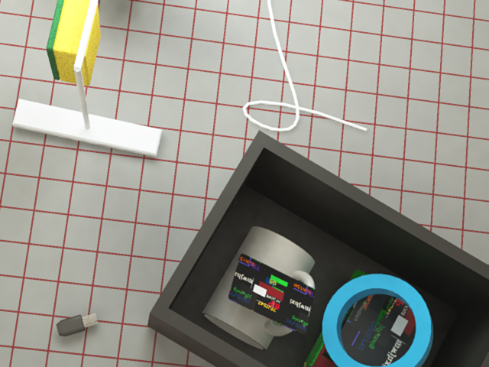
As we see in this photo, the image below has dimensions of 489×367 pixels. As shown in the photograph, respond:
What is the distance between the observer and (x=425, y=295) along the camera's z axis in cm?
107.1

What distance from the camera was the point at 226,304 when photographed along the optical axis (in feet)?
3.197

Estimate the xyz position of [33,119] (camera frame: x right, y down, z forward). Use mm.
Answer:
(-231, -70, 1055)

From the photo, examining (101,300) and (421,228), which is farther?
(101,300)

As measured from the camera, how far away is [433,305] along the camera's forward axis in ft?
3.509

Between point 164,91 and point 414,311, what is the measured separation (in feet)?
1.247

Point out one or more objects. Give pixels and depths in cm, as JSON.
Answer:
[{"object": "plug", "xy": [76, 324], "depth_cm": 101.3}]

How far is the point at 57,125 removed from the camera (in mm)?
1057

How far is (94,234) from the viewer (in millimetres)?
1048

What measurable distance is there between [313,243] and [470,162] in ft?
0.687

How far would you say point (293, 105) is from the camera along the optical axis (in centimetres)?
110.1

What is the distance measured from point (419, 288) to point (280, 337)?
0.541 ft

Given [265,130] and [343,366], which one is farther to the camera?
[265,130]

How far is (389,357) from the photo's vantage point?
95.8 centimetres

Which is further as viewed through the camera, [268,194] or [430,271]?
[268,194]

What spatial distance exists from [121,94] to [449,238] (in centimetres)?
40.4

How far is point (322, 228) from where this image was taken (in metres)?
1.069

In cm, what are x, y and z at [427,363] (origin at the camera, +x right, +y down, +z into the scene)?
(20.0, 19.7, 105.5)
